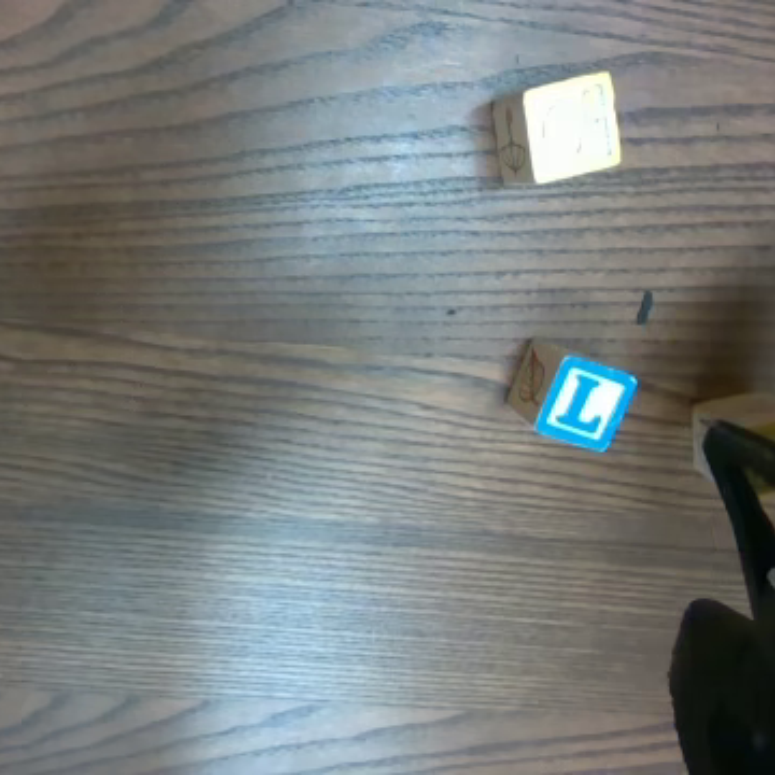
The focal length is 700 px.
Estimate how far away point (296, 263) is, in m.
0.26
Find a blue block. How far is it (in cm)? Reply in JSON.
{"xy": [590, 390], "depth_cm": 25.1}
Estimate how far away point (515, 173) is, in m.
0.24
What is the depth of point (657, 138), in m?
0.26
